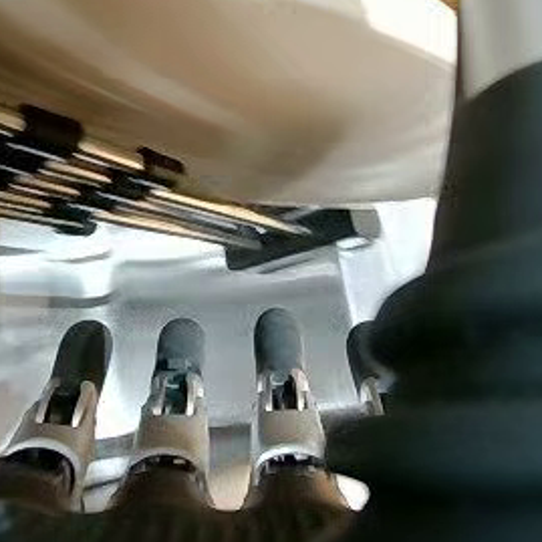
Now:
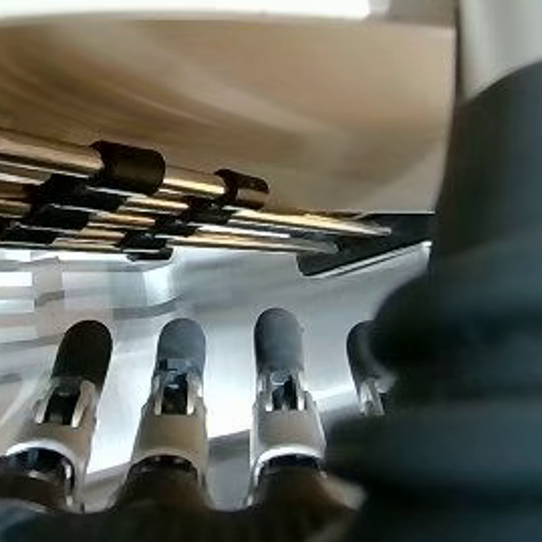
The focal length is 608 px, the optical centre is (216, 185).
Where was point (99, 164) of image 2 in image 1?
[23, 125]
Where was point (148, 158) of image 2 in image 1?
[70, 124]
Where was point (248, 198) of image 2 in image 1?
[163, 175]
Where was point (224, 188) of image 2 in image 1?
[142, 164]
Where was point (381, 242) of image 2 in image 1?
[301, 239]
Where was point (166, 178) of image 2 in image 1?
[85, 145]
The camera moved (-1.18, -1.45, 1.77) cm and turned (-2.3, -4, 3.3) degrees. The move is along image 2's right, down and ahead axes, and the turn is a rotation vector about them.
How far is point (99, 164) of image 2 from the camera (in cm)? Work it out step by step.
Match in image 1: (23, 125)
Lens distortion: small
Corrected for the turn = (23, 125) rotated by (2.3, 4, -3.3) degrees = (64, 112)
Shift in y = 112 - 164 = -52 px
Pixels from centre = 112 - 185 = -73 px
Depth = (focal length * move down - pixels from centre * move ahead) / shift = (608 * (-1.45) - (-73) * 1.77) / (-52) = (-881.6 - (-129.21)) / (-52) = -752.39 / (-52) = 14.5 cm
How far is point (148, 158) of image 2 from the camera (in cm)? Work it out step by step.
Match in image 1: (70, 124)
Lens distortion: small
Corrected for the turn = (70, 124) rotated by (2.3, 4, -3.3) degrees = (110, 108)
Shift in y = 108 - 158 = -50 px
Pixels from centre = 108 - 185 = -77 px
Depth = (focal length * move down - pixels from centre * move ahead) / shift = (608 * (-1.45) - (-77) * 1.77) / (-50) = (-881.6 - (-136.29)) / (-50) = -745.31 / (-50) = 14.9 cm
